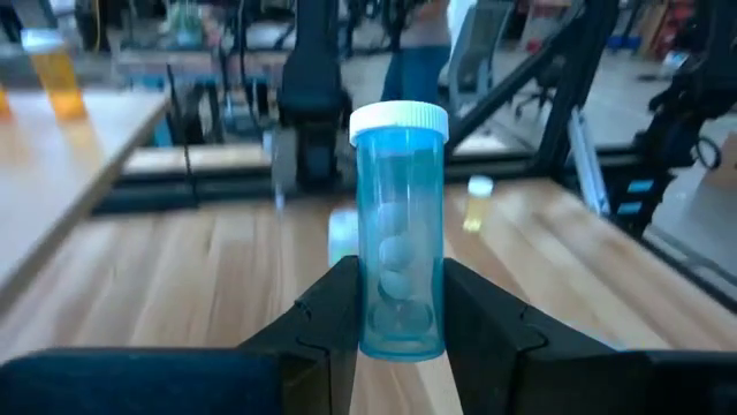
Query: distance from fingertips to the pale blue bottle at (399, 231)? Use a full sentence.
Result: From the fingertips, the distance to the pale blue bottle at (399, 231) comes to 2.4 centimetres.
